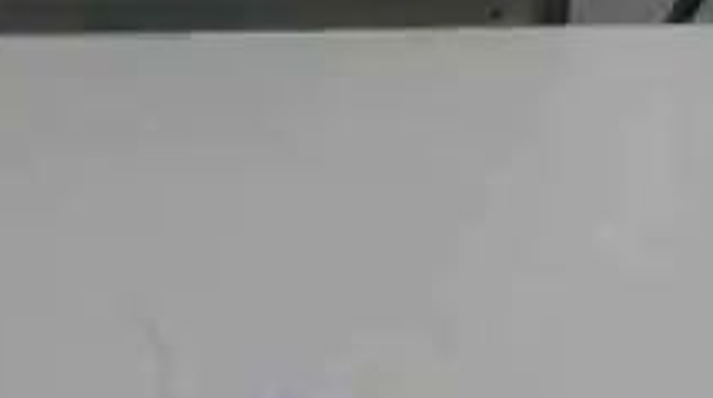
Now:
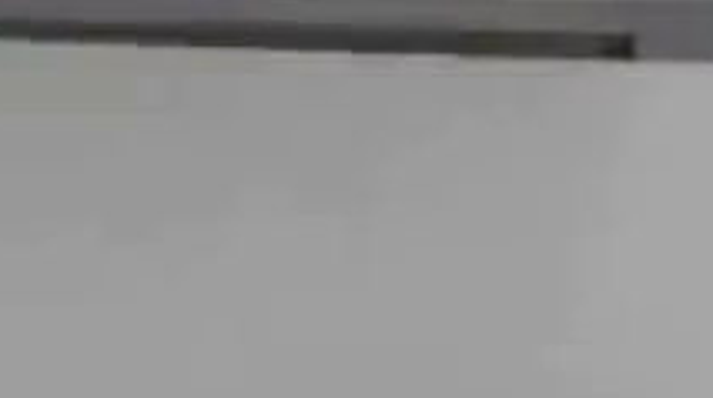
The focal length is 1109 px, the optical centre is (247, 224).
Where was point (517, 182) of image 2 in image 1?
[550, 252]
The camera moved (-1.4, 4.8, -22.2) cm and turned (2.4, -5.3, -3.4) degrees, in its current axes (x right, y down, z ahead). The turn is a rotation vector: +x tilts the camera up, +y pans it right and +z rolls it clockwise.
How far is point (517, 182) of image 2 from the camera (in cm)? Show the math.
Same point in image 1: (550, 252)
Lens distortion: small
Without the rotation = (550, 252) rotated by (-2.4, 5.3, 3.4) degrees = (661, 322)
Shift in x = 661 - 517 = 144 px
Pixels from centre = 661 - 247 = 414 px
Depth = (focal length * move right - pixels from centre * move ahead) / shift = (1109 * (-1.4) - 414 * (-22.2)) / 144 = (-1552.6 - (-9190.8)) / 144 = 7638.2 / 144 = 53.0 cm
